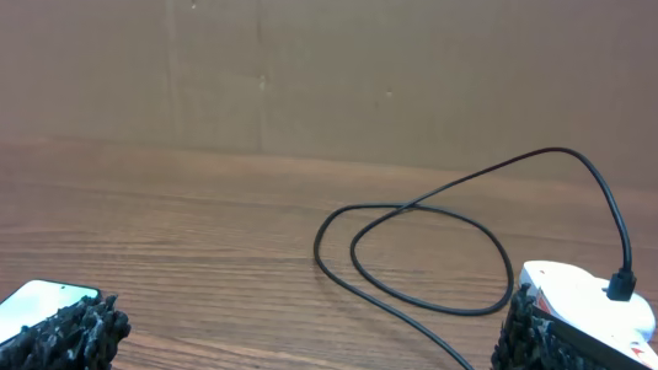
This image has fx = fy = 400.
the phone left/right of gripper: Left.
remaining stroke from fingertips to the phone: 19.0 centimeters.
